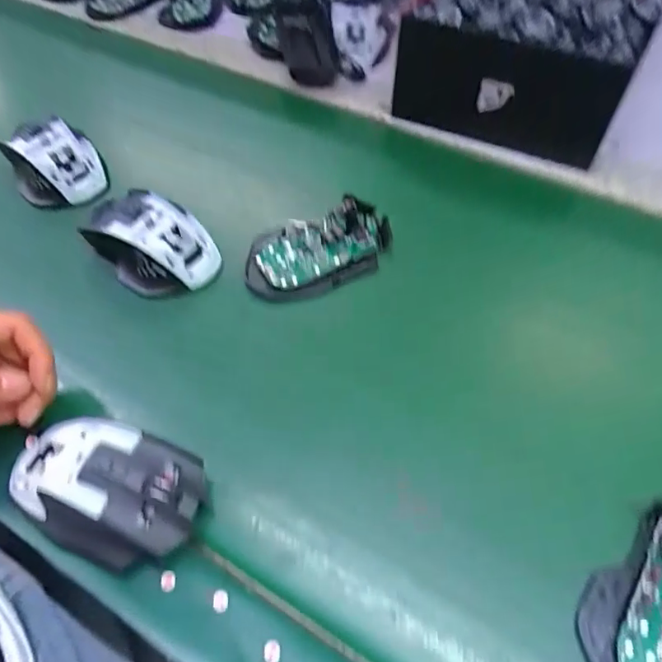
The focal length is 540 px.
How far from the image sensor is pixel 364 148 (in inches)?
20.64

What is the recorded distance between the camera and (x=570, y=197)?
1.468ft

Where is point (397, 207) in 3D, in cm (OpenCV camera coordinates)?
(5.8, -10.8, 50.1)

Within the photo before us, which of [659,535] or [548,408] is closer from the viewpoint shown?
[659,535]

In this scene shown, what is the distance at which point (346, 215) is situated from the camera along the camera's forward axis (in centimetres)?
43.1

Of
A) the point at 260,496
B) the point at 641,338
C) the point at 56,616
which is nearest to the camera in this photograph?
the point at 56,616

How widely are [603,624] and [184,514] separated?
0.745ft

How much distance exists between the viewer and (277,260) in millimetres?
416

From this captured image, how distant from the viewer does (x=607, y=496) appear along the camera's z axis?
60.2 centimetres

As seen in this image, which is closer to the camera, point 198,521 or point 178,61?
point 198,521

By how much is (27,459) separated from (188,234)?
0.195m

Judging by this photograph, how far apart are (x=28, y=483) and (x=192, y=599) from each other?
11.4cm

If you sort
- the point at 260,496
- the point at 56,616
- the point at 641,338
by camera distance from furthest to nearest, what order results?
1. the point at 260,496
2. the point at 641,338
3. the point at 56,616

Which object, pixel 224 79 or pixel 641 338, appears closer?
pixel 641 338

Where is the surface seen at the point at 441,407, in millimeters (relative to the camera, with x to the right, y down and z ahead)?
(124, 87, 607)

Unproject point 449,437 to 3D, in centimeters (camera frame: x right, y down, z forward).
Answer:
(13.7, 12.6, 62.4)

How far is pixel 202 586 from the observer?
281mm

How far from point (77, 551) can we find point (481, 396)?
0.438m

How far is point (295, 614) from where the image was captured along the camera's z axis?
0.907 feet

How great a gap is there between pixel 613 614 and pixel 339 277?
26.9 centimetres

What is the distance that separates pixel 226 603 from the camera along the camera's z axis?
27.5 centimetres

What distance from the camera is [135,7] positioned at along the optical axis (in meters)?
0.671

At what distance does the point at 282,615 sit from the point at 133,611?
80 mm
